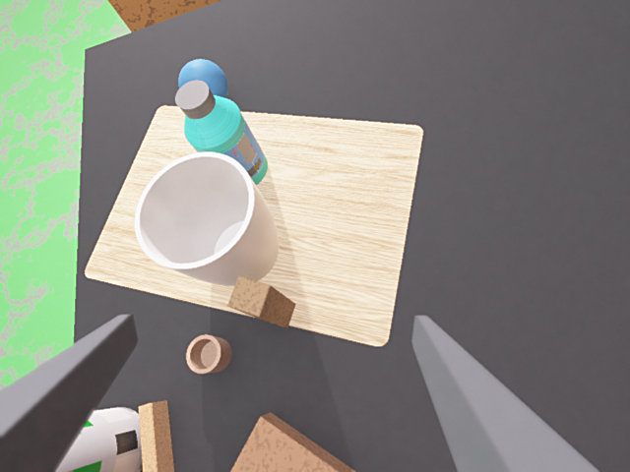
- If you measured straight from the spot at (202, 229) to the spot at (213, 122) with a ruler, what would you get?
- approximately 11cm
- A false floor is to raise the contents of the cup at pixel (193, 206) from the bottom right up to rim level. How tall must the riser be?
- approximately 11cm
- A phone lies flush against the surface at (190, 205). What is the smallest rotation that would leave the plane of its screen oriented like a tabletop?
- approximately 86 degrees
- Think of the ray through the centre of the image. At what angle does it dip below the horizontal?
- approximately 67 degrees
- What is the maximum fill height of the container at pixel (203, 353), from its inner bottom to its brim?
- approximately 2cm
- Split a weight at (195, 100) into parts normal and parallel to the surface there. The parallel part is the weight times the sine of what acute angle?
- approximately 1 degree
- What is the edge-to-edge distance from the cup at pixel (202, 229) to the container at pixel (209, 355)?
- approximately 5cm
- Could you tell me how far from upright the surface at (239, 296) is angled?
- approximately 90 degrees
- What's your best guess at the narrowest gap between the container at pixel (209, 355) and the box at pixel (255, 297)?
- approximately 4cm
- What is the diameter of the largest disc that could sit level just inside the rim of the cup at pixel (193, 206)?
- approximately 9cm
